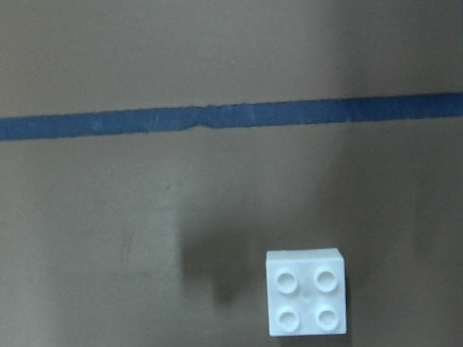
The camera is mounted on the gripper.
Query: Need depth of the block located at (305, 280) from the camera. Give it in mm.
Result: 180 millimetres
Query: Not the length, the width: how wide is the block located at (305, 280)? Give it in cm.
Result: 3.2 centimetres
